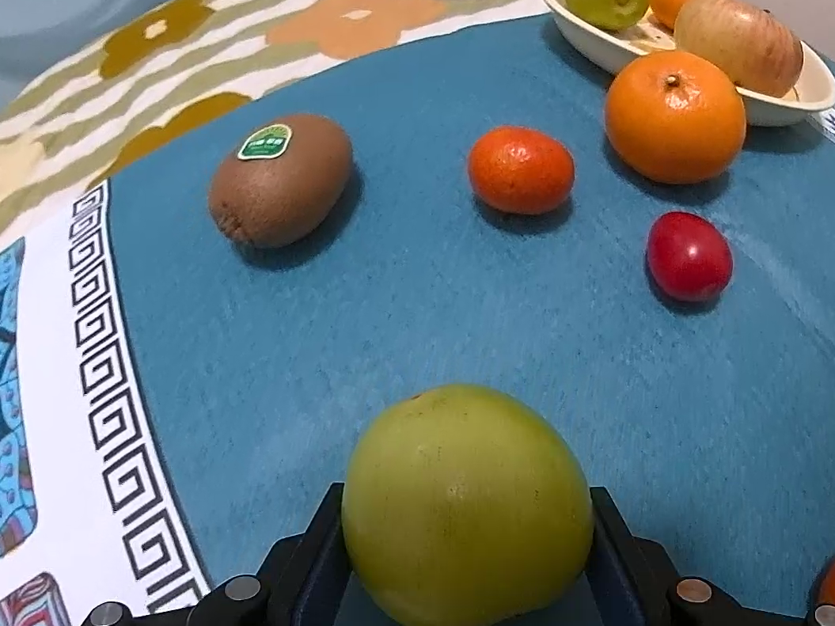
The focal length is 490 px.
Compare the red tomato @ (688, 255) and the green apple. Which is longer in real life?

green apple

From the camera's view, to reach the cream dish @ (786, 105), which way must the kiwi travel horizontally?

right

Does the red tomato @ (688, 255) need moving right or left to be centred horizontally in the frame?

left

